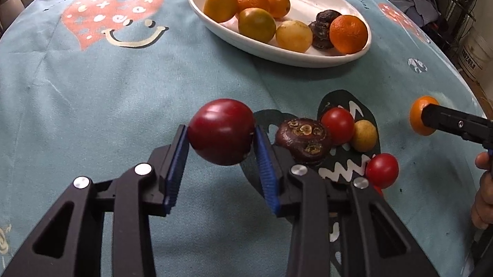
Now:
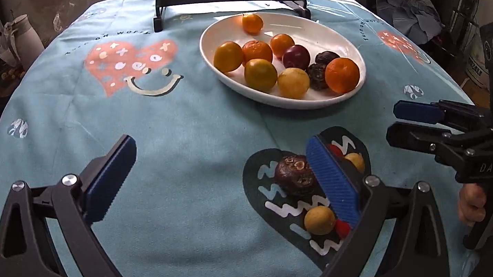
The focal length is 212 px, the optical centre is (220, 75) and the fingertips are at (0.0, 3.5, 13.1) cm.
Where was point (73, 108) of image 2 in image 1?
[44, 65]
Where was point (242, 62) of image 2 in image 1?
[236, 13]
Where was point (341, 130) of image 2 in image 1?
[347, 95]
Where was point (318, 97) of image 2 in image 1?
[322, 55]
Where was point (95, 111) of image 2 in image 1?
[66, 66]
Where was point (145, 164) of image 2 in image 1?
[117, 126]
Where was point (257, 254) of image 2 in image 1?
[254, 242]
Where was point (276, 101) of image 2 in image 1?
[276, 54]
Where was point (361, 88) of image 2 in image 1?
[367, 52]
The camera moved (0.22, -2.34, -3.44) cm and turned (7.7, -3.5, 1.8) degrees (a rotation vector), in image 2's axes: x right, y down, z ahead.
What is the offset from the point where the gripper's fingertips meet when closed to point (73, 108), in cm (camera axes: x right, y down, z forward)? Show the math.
In image 1: (44, 65)
Lens distortion: too large to triangulate
Estimated depth ≈ 22.1 cm
Right of the camera ≈ -18.8 cm
Down from the camera ≈ 4.3 cm
Offset = (right, down, depth) - fingertips = (-18.8, 4.3, 22.1) - (0.0, 3.5, 13.1) = (-18.8, 0.8, 9.0) cm
Is that point where the fingertips would close? no
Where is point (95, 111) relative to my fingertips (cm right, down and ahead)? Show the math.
In image 1: (66, 66)
Lens distortion: too large to triangulate
Estimated depth ≈ 22.3 cm
Right of the camera ≈ -15.3 cm
Down from the camera ≈ 4.4 cm
Offset = (right, down, depth) - fingertips = (-15.3, 4.4, 22.3) - (0.0, 3.5, 13.1) = (-15.3, 0.9, 9.2) cm
Is that point where the fingertips would close? no
